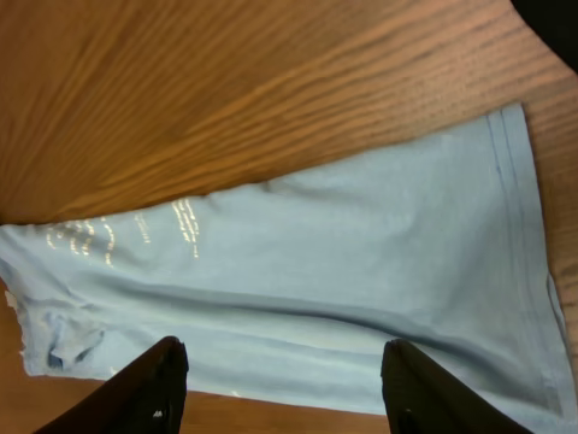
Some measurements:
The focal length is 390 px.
I need to know whether the blue cloth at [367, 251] is less than 8 cm from the hand's fingertips. Answer yes or no. -> no
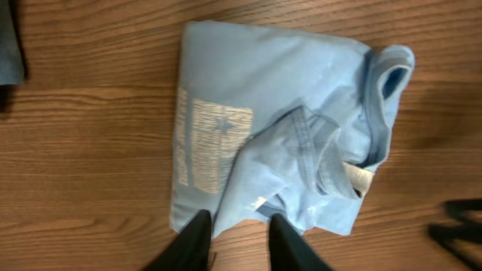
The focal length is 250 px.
I need to know whether the blue cloth at [290, 92] is less than 30 cm from the hand's fingertips. Answer yes or no. -> yes
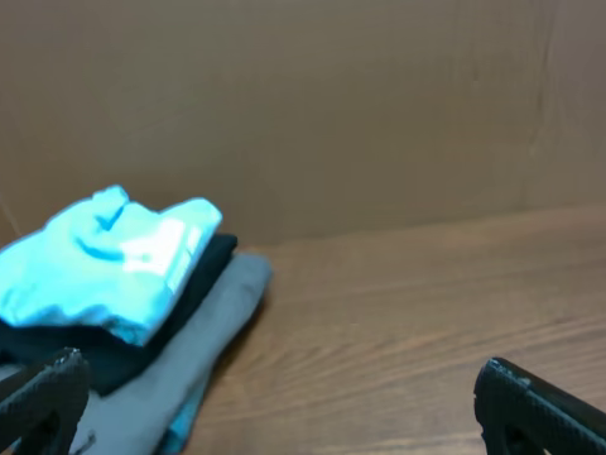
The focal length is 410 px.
I need to know whether the blue cloth at [95, 272] is less than 20 cm from the hand's fingertips. Answer yes or no. -> no
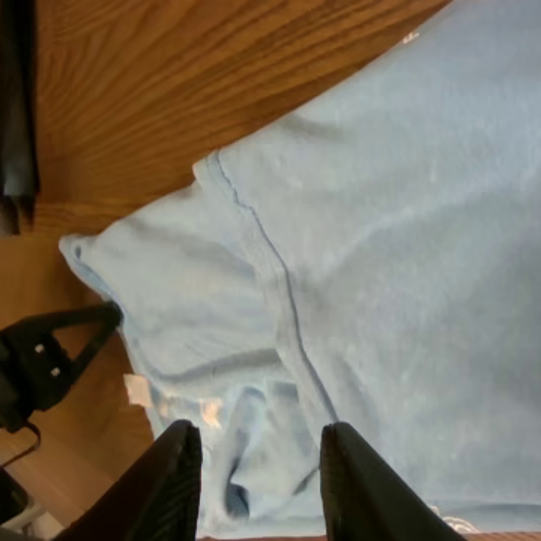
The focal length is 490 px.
I need to know whether the blue cloth at [435, 269] is less than 8 cm from the hand's fingertips. Answer yes or no. -> no
